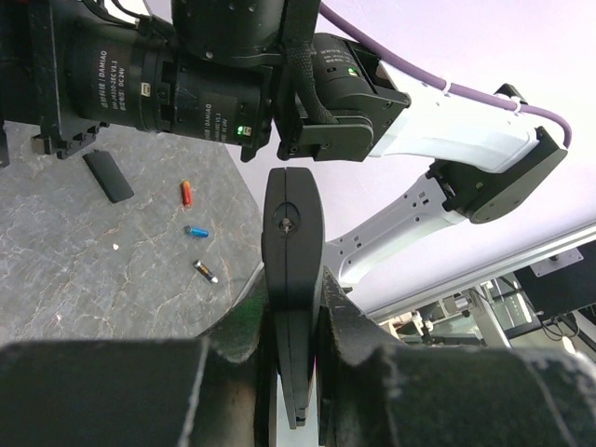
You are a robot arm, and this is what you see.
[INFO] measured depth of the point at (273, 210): 8.1 centimeters
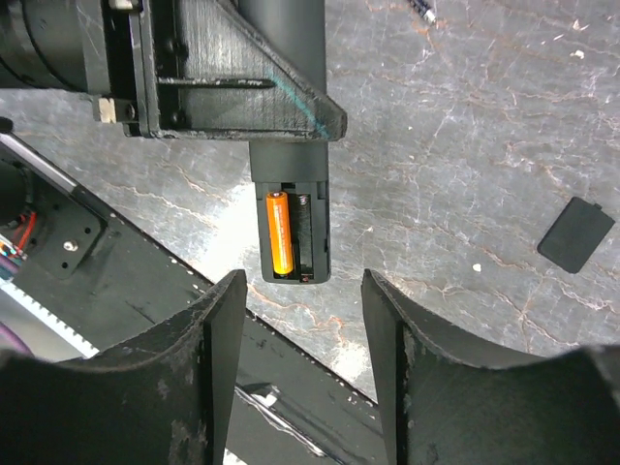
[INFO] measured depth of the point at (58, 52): 16.6 centimeters
